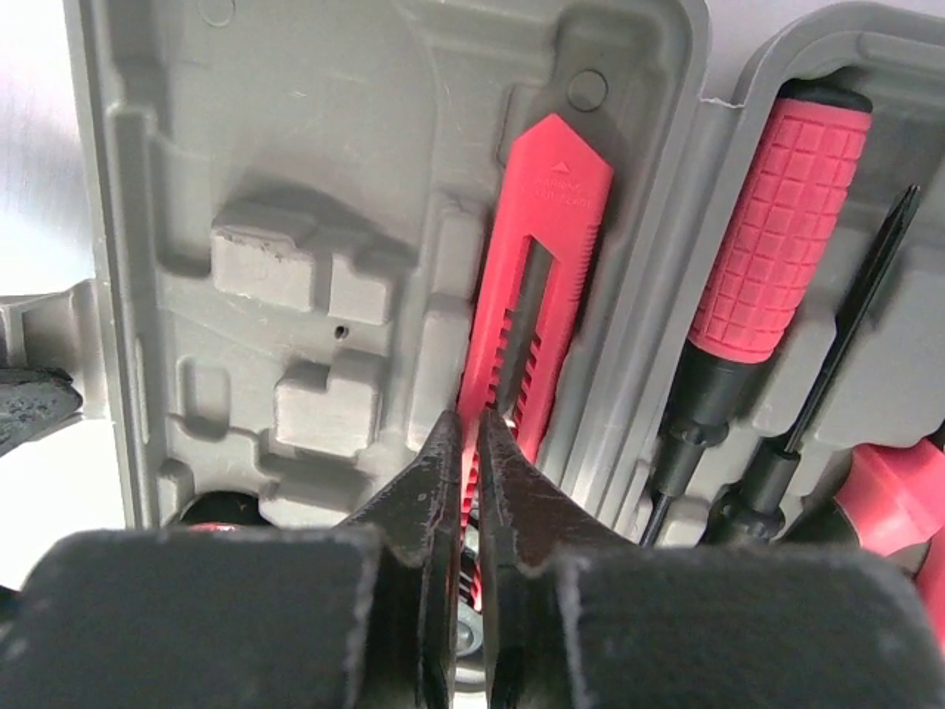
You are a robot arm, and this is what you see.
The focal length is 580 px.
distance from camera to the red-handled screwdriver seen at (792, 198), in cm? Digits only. 10.9
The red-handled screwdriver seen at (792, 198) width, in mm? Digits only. 18
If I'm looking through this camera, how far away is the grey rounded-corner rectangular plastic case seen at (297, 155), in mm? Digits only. 135
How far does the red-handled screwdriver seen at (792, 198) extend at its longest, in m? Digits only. 0.096
